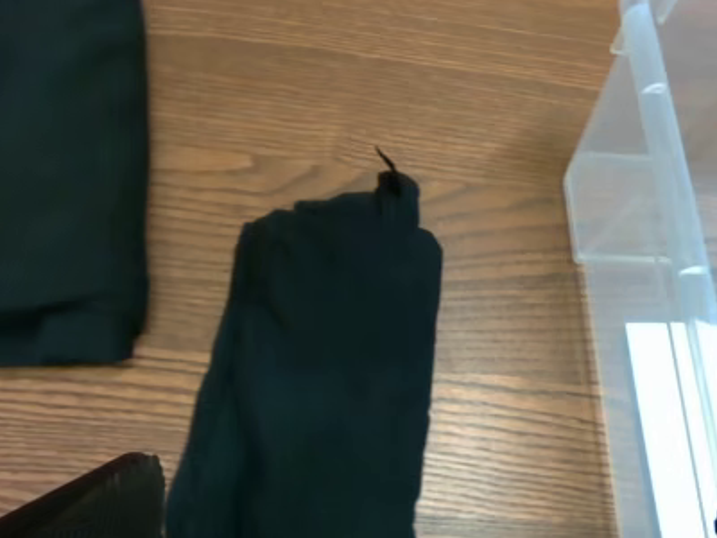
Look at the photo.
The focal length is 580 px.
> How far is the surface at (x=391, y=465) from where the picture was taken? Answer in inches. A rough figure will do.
About 10 inches.
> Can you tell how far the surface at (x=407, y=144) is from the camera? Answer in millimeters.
About 369 millimeters.
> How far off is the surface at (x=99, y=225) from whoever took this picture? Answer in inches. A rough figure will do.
About 12 inches.
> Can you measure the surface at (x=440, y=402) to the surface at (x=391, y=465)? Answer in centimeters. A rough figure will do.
About 6 centimeters.
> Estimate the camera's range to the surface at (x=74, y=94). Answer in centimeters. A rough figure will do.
About 33 centimeters.
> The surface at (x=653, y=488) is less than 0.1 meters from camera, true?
No.
